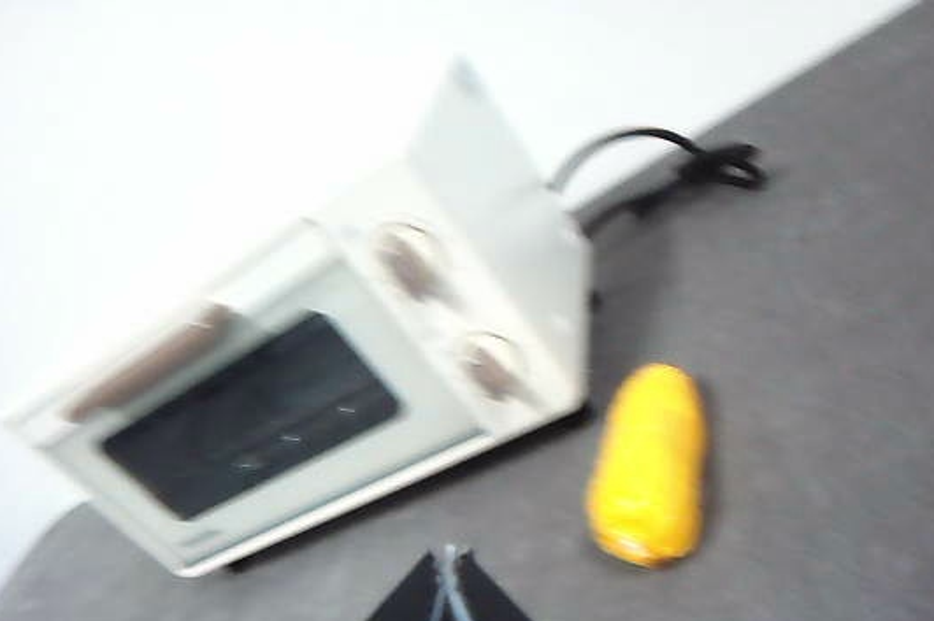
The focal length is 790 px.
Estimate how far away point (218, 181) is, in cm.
82.6
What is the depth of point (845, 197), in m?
0.513
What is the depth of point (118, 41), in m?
0.750
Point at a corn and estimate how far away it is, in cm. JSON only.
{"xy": [643, 492], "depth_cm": 35.7}
